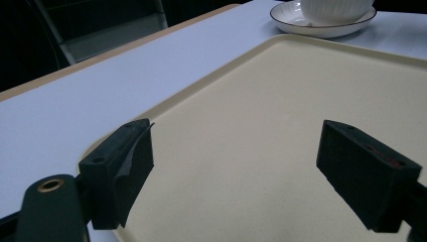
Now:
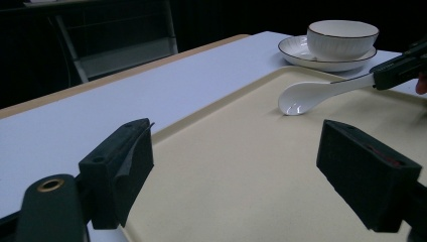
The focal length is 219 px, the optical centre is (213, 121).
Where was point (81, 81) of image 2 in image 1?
[68, 64]
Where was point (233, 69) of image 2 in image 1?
[222, 41]
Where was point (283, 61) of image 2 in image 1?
[276, 29]
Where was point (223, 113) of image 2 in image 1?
[212, 89]
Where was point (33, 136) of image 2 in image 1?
[13, 127]
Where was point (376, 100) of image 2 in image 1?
[374, 65]
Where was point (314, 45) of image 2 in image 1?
[309, 10]
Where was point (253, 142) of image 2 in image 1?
[244, 119]
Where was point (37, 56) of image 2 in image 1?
[20, 42]
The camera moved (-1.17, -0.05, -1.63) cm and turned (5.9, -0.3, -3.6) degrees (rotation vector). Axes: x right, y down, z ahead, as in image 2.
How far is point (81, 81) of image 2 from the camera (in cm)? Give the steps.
Match in image 1: (68, 64)
Lens distortion: small
Without the rotation = (68, 64) rotated by (-5.9, 0.3, 3.6) degrees = (76, 79)
Disparity in x = 76 - 81 = -5 px, too small to triangulate
Estimated depth ≈ 154.6 cm
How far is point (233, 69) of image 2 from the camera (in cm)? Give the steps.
Match in image 1: (222, 41)
Lens distortion: small
Without the rotation = (222, 41) rotated by (-5.9, 0.3, 3.6) degrees = (227, 66)
Disparity in x = 227 - 233 = -6 px, too small to triangulate
Estimated depth ≈ 45.3 cm
